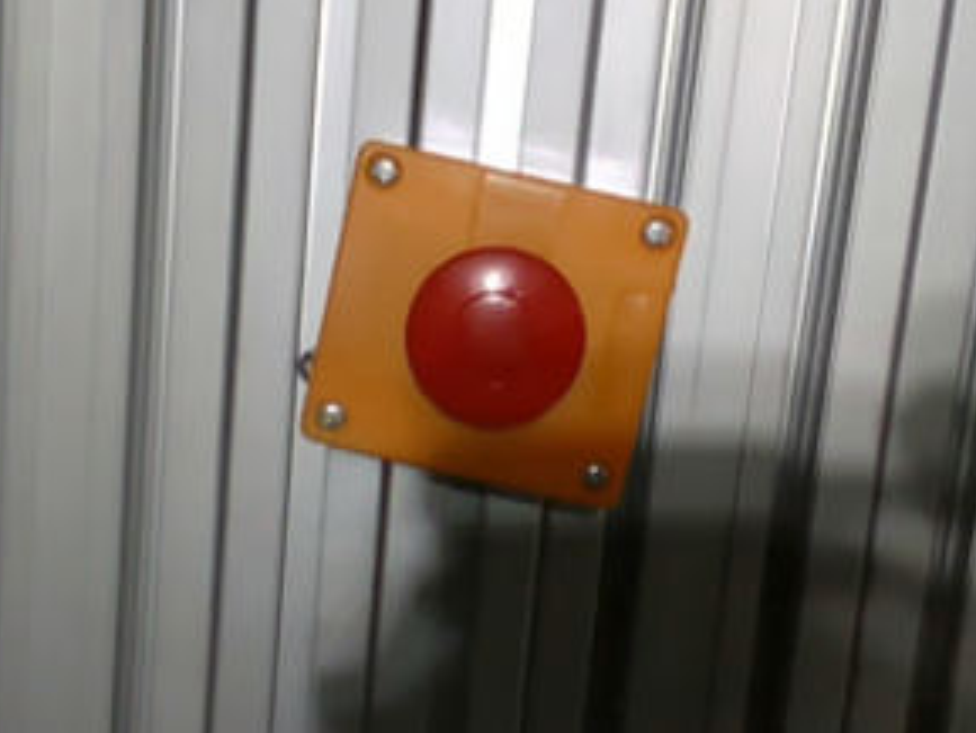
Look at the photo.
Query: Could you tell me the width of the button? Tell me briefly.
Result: Somewhere near 3.9 cm.
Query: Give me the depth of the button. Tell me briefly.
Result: It's 33.4 cm away.
